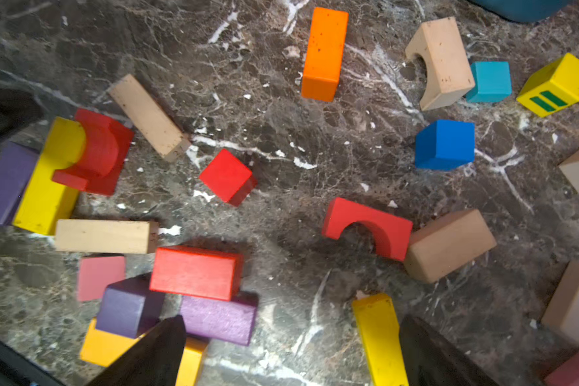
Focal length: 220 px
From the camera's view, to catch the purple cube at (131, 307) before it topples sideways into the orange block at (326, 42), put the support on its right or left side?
right

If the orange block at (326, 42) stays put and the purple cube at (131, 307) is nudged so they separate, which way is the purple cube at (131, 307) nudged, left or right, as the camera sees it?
left

